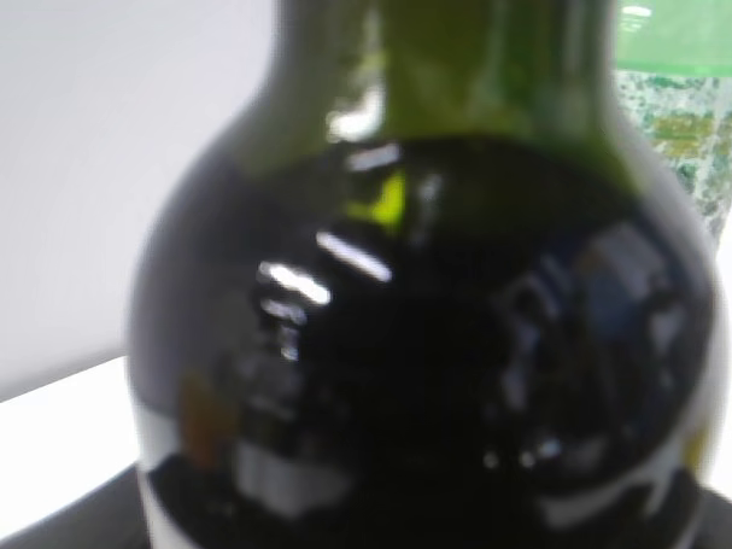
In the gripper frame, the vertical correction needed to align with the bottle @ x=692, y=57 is 7.0 centimeters up.
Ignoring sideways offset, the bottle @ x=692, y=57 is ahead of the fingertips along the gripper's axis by 5.6 centimeters.
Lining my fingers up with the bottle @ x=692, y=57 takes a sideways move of 7.3 centimeters right.
